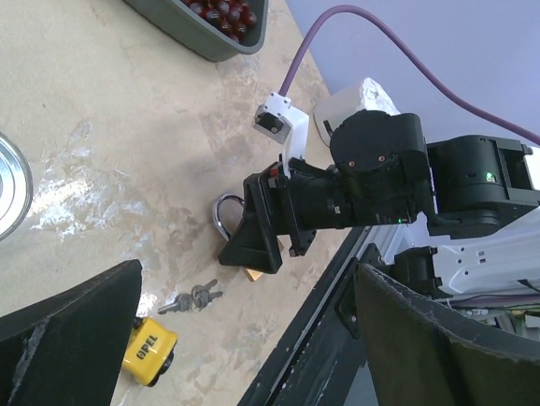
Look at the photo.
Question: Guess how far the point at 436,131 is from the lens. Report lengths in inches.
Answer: 29.4 in.

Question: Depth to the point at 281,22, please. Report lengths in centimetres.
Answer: 69.4 cm.

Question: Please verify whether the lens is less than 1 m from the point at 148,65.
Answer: Yes.

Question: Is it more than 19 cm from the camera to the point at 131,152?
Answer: Yes.

